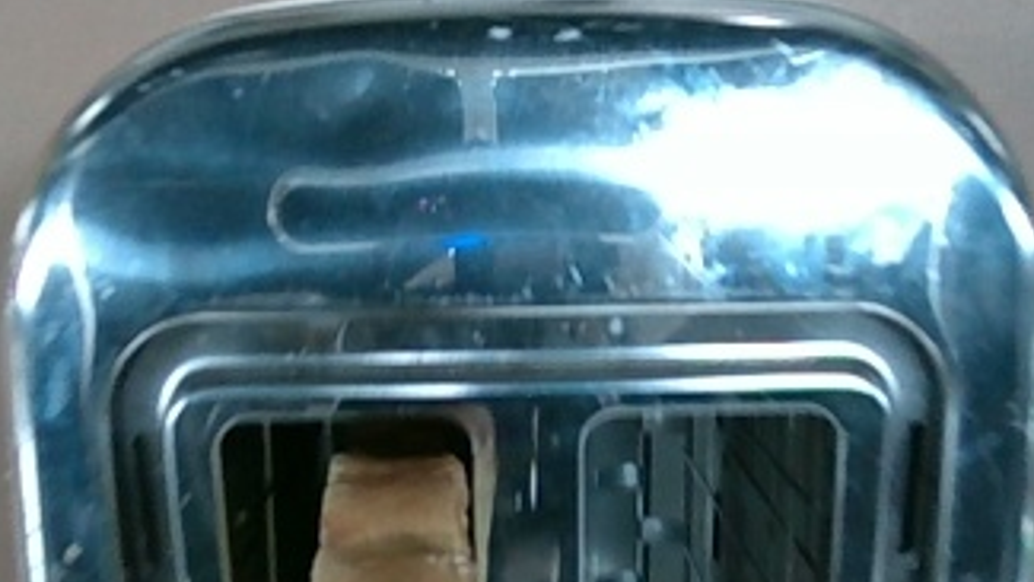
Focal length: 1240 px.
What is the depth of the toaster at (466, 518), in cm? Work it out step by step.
True size ≈ 14.7 cm
Edges: (21, 489), (1030, 555)
Size in pixels = √((1030 − 21)² + (555 − 489)²) = 1011 px
Distance = focal length × true size ÷ size in pixels = 1240 × 14.7 ÷ 1011 = 18.0 cm
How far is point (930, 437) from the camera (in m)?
0.175
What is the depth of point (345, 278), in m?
0.164
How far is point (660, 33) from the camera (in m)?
0.163
